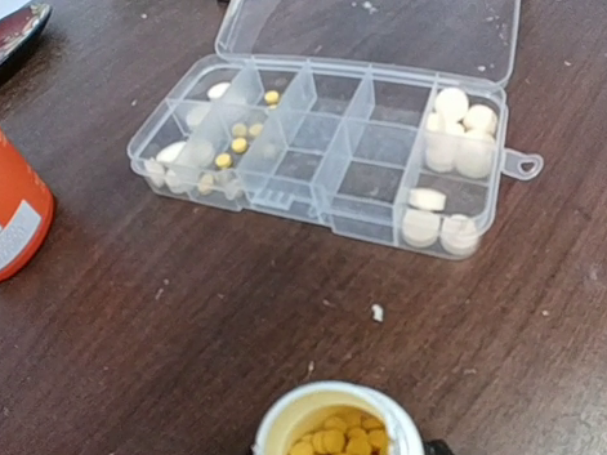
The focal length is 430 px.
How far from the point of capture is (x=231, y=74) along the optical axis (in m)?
0.185

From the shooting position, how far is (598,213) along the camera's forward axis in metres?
0.120

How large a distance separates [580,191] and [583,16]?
139 mm

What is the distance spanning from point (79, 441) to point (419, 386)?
0.336ft

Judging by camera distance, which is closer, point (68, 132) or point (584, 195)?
point (584, 195)

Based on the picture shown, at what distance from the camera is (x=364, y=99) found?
0.150m

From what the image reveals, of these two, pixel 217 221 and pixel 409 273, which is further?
pixel 217 221

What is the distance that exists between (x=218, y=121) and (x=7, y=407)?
0.425 ft

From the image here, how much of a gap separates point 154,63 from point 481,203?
0.193 metres

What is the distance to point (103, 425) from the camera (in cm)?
11.3

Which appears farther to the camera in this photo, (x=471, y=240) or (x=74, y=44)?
(x=74, y=44)

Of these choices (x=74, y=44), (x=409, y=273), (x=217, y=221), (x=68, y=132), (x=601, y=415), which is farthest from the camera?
(x=74, y=44)

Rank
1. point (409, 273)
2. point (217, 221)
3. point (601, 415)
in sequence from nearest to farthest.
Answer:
point (601, 415) → point (409, 273) → point (217, 221)

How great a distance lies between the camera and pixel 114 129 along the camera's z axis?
195mm

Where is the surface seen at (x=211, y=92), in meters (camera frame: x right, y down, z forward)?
(-0.041, -0.060, 0.184)

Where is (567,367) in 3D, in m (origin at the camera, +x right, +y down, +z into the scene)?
(0.070, 0.038, 0.096)

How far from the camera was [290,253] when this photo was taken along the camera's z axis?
13.5cm

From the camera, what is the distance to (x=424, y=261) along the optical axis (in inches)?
4.90

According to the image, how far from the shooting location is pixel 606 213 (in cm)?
12.0

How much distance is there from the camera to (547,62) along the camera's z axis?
0.553ft

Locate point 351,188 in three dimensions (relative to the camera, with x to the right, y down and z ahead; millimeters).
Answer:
(15, -12, 134)

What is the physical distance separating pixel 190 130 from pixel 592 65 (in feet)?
0.603
